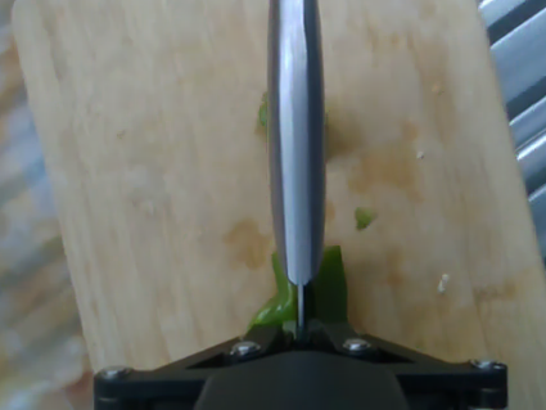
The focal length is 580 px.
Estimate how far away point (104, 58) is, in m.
0.298
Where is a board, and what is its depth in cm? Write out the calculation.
Pixel: (141, 44)
Edges: (66, 253), (513, 153)
Apparent size = √((513 − 66)² + (253 − 153)²) = 458 px
Physical size ≈ 23.3 cm
Distance from the camera = focal length × physical size ÷ apparent size = 580 × 23.3 ÷ 458 = 29.5 cm
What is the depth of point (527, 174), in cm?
31.5
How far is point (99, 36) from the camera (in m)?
0.298
